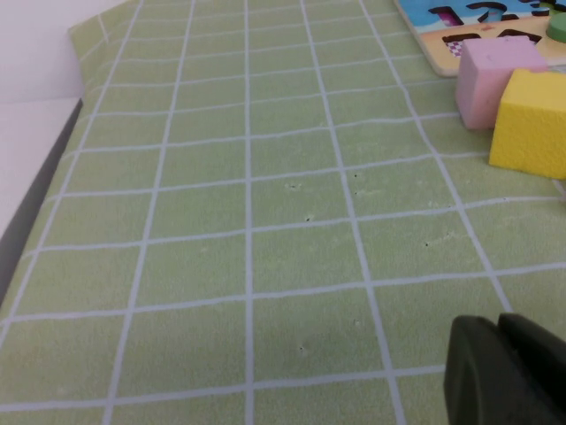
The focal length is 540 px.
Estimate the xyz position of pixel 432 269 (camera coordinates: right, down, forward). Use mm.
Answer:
(66, 23, 240)

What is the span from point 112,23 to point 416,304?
421mm

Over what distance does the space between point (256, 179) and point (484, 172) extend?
12.2 cm

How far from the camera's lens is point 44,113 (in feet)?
1.568

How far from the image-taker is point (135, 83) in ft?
1.315

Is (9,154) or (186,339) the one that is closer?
(186,339)

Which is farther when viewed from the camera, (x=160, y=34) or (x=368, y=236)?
(x=160, y=34)

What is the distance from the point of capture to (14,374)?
0.720ft

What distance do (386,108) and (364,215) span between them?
10.2cm

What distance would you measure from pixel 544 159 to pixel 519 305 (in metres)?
0.083

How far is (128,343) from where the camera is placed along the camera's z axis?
0.226 m

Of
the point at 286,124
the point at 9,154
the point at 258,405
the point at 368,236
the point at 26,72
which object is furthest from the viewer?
the point at 26,72

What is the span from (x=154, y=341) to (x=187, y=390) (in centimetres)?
2.9

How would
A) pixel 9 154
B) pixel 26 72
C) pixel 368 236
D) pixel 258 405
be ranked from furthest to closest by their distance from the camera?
pixel 26 72
pixel 9 154
pixel 368 236
pixel 258 405

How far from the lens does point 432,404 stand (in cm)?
19.0

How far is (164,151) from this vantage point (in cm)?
33.1

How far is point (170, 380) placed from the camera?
211mm

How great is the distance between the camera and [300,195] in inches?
11.32

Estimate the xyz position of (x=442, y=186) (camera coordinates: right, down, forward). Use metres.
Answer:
(0.081, -0.016, 0.280)

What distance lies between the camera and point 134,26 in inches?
18.97

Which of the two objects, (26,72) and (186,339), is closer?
(186,339)

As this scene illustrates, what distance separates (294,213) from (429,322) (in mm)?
93

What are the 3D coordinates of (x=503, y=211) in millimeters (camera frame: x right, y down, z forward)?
(107, -3, 264)
